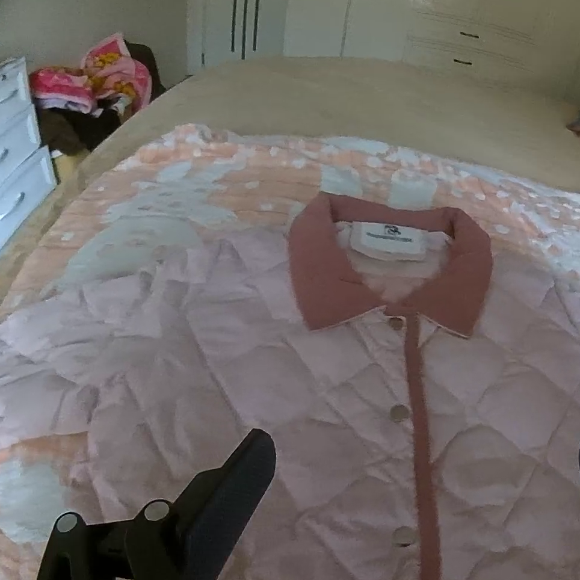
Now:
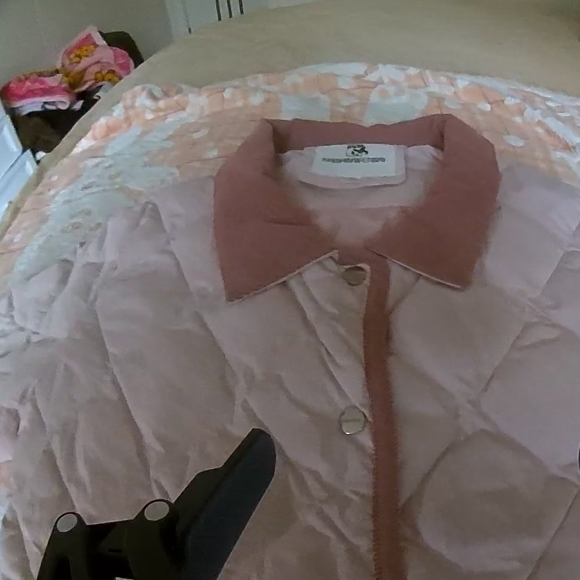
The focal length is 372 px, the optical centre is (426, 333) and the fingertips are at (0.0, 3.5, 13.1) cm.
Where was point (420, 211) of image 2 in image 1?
[439, 284]
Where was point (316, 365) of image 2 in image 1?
[375, 377]
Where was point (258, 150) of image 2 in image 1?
[320, 219]
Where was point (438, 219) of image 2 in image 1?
[452, 292]
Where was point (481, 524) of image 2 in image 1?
[480, 477]
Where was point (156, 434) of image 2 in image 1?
[255, 416]
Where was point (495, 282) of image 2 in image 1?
[488, 335]
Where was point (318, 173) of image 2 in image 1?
[365, 245]
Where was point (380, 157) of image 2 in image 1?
[408, 238]
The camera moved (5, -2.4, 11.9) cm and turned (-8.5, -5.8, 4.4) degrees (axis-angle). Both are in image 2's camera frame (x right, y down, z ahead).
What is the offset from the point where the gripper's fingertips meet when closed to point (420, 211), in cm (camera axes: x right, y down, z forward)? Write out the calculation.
Same point in image 1: (439, 284)
Lens distortion: small
Without the rotation = (439, 284) rotated by (8.5, 5.8, -4.4) degrees = (472, 223)
Parallax in x = 472 - 420 = 52 px
Pixels from centre = 472 - 426 = 46 px
Depth = (focal length · move right - pixels from centre · move ahead) / parallax = (372 · 5 - 46 · 11.9) / 52 = (1860 - 547.4) / 52 = 1312.6 / 52 = 25.2 cm
Right of the camera ≈ -0.4 cm
Down from the camera ≈ -8.6 cm
From the fingertips = (right, down, depth) - fingertips = (-0.4, -8.6, 25.2) - (0.0, 3.5, 13.1) = (-0.4, -12.1, 12.1) cm
Would the fingertips close on that exact spot? no
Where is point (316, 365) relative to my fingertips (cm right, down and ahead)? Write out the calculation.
Same point in image 1: (375, 377)
Lens distortion: small
Without the rotation = (375, 377) rotated by (8.5, 5.8, -4.4) degrees = (415, 324)
Parallax in x = 415 - 316 = 99 px
Pixels from centre = 415 - 426 = -11 px
Depth = (focal length · move right - pixels from centre · move ahead) / parallax = (372 · 5 - (-11) · 11.9) / 99 = (1860 - (-130.9)) / 99 = 1990.9 / 99 = 20.1 cm
Right of the camera ≈ -6.1 cm
Down from the camera ≈ 1.8 cm
From the fingertips = (right, down, depth) - fingertips = (-6.1, 1.8, 20.1) - (0.0, 3.5, 13.1) = (-6.1, -1.7, 7.0) cm
Would the fingertips close on that exact spot? no
